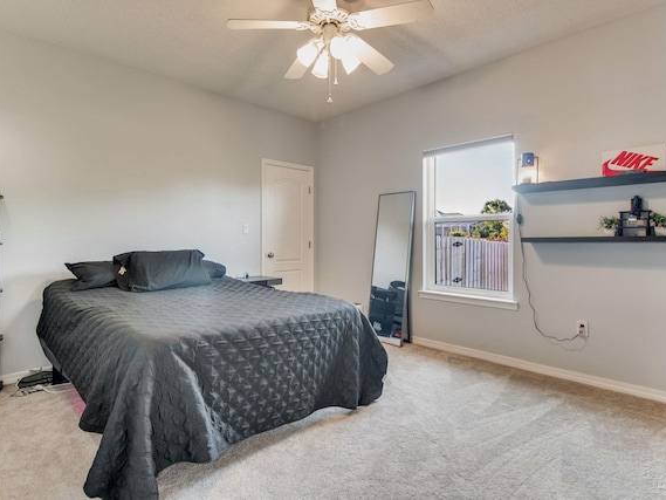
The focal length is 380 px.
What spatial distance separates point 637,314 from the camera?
267 centimetres

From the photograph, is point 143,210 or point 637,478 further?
point 143,210

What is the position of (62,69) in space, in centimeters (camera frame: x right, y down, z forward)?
(-224, -150, 312)

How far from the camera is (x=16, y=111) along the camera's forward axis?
2.92 m

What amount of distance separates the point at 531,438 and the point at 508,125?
8.11ft

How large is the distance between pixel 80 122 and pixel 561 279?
13.8 ft

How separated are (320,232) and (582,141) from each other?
3080 mm

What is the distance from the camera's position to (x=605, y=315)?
2.80 meters

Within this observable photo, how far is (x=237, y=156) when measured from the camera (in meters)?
4.24

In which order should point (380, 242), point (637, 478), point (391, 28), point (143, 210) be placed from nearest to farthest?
point (637, 478) < point (391, 28) < point (143, 210) < point (380, 242)

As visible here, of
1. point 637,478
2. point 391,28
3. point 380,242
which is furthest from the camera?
point 380,242

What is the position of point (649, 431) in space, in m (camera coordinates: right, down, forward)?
(1.79, 1.03, 2.13)

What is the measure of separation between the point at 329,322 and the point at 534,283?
6.31 ft

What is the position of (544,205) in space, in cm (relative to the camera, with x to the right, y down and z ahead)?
(173, -36, 307)

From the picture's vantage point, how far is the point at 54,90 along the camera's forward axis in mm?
3084

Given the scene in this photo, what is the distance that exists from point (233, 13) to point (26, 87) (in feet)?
5.89

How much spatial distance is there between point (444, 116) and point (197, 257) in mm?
2730

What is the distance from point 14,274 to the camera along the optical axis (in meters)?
2.92

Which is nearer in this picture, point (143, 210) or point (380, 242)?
point (143, 210)

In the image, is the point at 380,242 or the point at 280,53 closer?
the point at 280,53

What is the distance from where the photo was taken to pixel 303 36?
116 inches

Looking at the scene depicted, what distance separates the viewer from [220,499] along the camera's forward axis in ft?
5.25

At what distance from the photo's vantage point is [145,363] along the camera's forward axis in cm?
157
